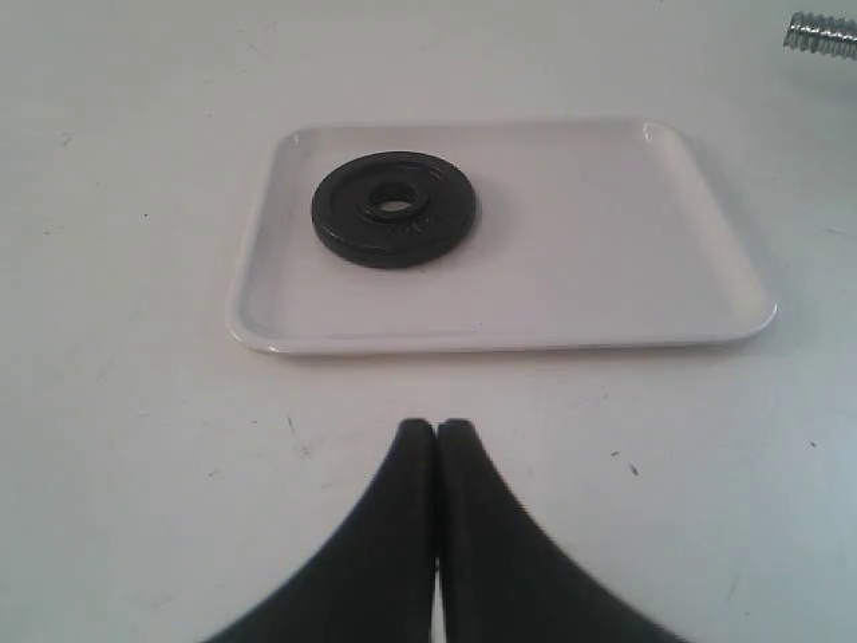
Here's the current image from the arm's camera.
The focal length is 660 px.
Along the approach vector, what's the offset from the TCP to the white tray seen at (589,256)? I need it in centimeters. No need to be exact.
23 cm

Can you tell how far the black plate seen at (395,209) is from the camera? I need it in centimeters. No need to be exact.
37 cm

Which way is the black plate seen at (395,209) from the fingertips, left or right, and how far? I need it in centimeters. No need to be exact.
left by 2 cm

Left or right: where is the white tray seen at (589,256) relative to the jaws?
right

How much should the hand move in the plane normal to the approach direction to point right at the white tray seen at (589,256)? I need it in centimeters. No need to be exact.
right by 8 cm and down by 3 cm

